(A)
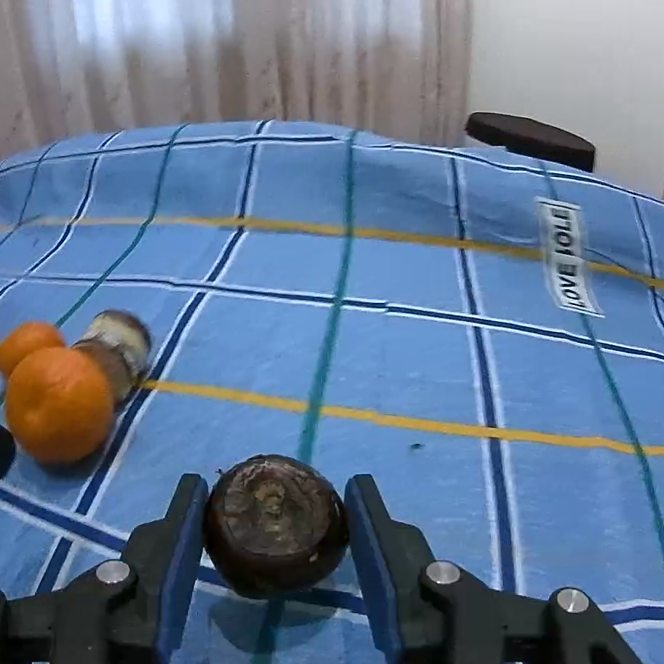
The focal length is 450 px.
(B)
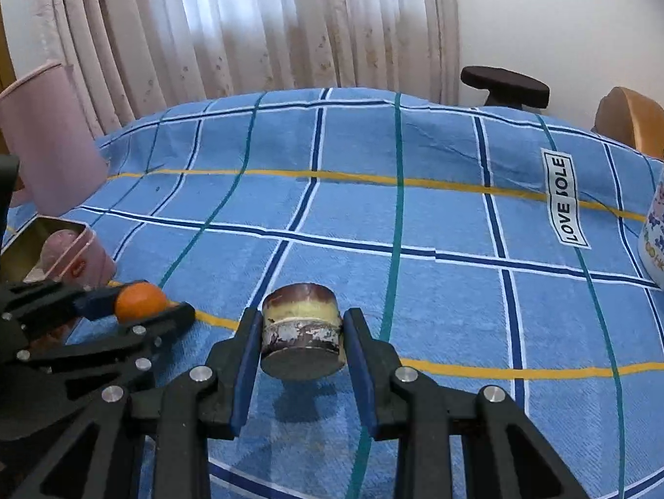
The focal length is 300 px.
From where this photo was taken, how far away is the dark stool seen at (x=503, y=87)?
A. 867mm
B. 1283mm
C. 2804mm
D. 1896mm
B.
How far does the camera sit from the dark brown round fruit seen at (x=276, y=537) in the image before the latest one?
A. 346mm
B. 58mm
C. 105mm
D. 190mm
C.
